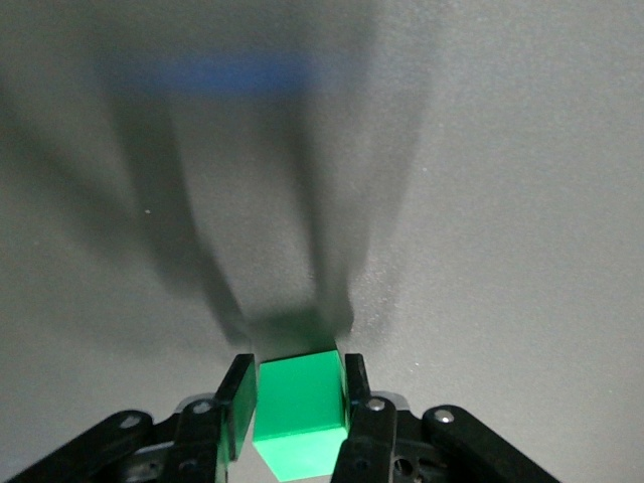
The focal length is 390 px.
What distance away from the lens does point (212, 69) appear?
0.099 metres

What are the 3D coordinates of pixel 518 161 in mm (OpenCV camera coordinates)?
(58, -25, 117)

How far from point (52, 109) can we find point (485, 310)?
157 millimetres

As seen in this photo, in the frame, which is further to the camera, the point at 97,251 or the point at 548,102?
the point at 97,251

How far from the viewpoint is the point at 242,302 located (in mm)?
144

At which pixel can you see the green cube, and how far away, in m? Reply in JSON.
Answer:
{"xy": [299, 413], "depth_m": 0.140}

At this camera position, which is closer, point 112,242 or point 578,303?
point 112,242

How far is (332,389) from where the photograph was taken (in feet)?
0.475

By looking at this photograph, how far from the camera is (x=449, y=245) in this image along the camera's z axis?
134mm

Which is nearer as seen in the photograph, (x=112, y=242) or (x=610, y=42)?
(x=610, y=42)

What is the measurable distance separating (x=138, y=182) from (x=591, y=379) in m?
0.211

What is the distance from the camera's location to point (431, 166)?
11.7 cm

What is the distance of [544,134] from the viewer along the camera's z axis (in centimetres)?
11.3

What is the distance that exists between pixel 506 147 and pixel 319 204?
0.058 metres

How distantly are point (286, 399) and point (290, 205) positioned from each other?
7.4 cm

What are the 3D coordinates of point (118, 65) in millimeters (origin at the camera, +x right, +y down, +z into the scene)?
(-52, -45, 97)

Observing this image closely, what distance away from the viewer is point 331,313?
0.491ft

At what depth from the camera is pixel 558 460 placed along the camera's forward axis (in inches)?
8.95
